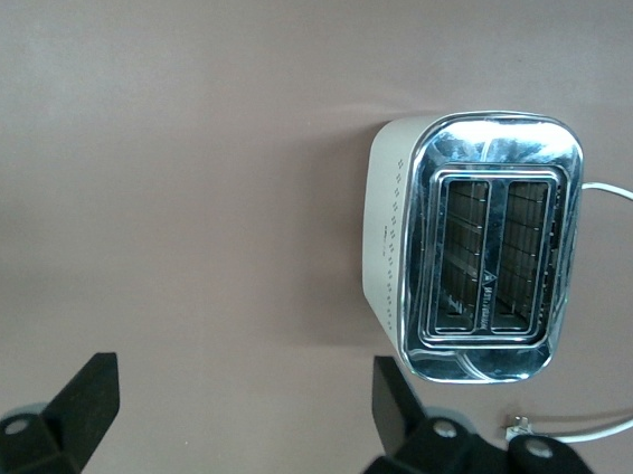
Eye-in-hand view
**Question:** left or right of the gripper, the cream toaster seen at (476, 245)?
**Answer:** right

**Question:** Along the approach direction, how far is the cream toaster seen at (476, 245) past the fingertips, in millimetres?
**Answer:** approximately 216mm

